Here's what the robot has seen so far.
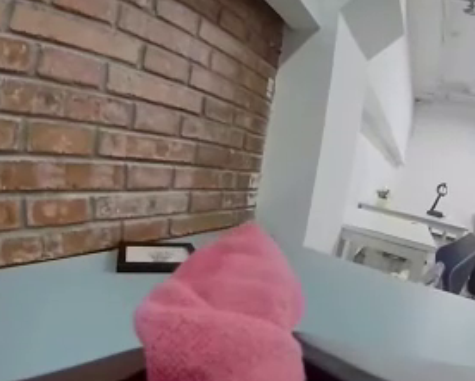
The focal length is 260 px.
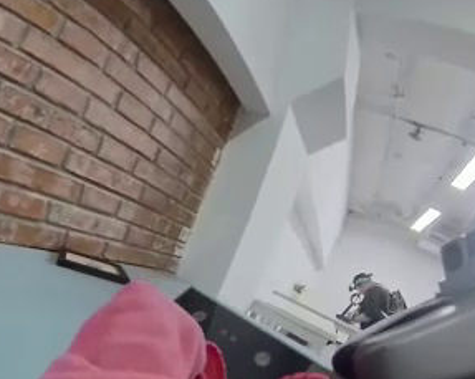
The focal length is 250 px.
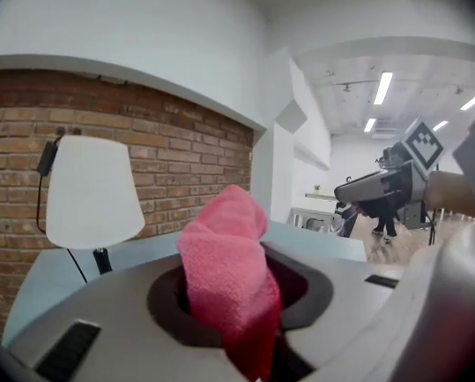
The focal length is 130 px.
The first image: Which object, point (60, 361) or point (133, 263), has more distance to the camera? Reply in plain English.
The more distant is point (133, 263).
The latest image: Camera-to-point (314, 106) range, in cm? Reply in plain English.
The camera is 212.0 centimetres from point (314, 106).
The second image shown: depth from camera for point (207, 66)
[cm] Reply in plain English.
Somewhere near 78.9 centimetres.
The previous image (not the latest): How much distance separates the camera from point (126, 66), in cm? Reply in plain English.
Somewhere near 53.5 centimetres.
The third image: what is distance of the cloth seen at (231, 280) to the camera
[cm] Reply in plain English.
The cloth seen at (231, 280) sits about 7.6 centimetres away.
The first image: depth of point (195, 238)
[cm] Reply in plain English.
Somewhere near 60.8 centimetres.
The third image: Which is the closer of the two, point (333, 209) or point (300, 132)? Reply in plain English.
Should be point (333, 209).
